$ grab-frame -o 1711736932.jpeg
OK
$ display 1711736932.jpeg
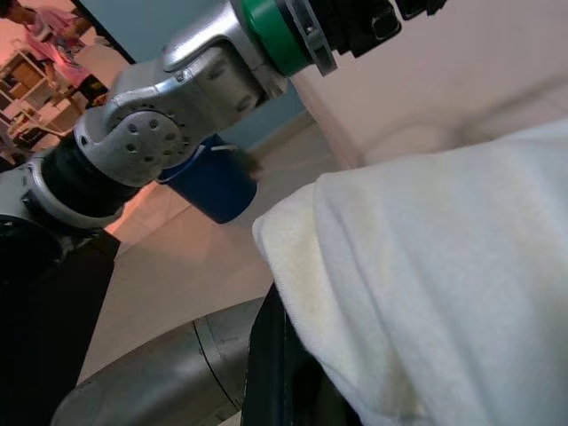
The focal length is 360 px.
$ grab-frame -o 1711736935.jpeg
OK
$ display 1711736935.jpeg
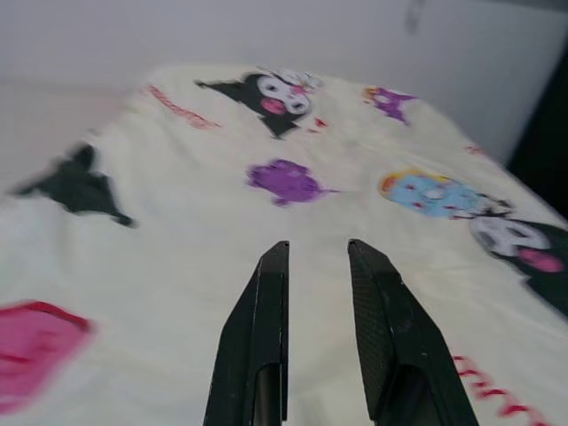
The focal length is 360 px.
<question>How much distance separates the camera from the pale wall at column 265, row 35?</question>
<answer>795 millimeters</answer>
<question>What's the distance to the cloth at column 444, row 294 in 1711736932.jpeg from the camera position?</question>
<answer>57 millimeters</answer>
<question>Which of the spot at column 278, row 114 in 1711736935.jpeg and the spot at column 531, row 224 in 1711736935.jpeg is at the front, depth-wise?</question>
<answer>The spot at column 531, row 224 in 1711736935.jpeg</answer>
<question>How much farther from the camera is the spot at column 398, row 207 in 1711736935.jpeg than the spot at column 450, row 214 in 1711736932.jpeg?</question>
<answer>385 millimeters</answer>
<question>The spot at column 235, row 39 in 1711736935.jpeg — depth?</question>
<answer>794 millimeters</answer>
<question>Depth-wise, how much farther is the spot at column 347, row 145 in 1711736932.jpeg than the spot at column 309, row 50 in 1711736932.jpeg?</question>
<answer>267 millimeters</answer>
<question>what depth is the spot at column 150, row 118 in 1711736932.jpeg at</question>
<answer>206 millimeters</answer>
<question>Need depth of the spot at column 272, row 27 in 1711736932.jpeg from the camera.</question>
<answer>185 millimeters</answer>
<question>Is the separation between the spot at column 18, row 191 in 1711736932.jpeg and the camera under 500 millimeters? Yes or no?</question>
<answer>Yes</answer>
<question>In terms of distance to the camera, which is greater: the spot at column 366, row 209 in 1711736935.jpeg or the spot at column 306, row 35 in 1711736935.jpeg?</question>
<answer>The spot at column 306, row 35 in 1711736935.jpeg</answer>
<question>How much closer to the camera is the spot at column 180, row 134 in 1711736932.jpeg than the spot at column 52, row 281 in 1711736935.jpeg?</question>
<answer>40 millimeters</answer>
